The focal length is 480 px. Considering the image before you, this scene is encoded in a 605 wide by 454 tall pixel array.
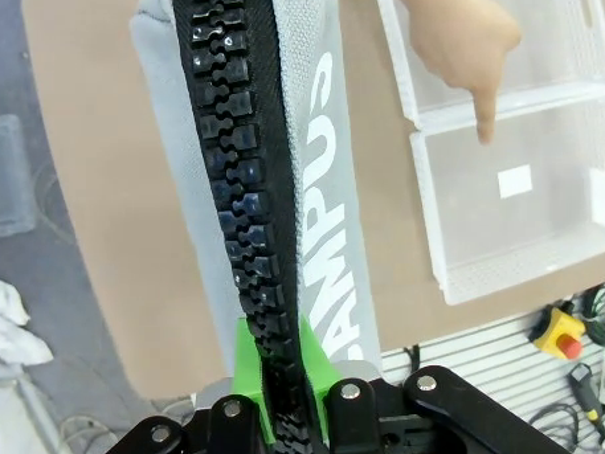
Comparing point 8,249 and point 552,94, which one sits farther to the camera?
point 8,249

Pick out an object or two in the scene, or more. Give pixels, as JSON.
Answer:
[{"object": "pouch", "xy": [306, 146]}]

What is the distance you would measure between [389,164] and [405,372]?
0.417 m

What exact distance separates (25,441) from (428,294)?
1.622 metres

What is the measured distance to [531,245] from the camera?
625 mm

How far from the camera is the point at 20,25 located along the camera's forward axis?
4.057 feet

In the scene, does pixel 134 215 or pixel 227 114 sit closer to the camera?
pixel 227 114

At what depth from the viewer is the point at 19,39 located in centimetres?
124.8

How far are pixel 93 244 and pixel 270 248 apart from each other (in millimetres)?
530

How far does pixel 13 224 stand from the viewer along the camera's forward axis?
4.544 feet

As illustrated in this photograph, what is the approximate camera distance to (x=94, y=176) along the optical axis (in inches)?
21.73

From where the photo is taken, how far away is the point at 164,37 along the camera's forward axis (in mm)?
128

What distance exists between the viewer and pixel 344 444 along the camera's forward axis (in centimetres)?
9.0

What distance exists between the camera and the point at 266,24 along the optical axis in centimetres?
10.6

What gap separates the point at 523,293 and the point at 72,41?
69.6 cm

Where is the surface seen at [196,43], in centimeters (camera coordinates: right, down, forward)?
(-2.5, -4.4, 10.6)

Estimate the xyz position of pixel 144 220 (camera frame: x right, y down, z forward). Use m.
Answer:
(-0.194, -0.007, 0.573)

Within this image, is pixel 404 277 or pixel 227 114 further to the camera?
pixel 404 277
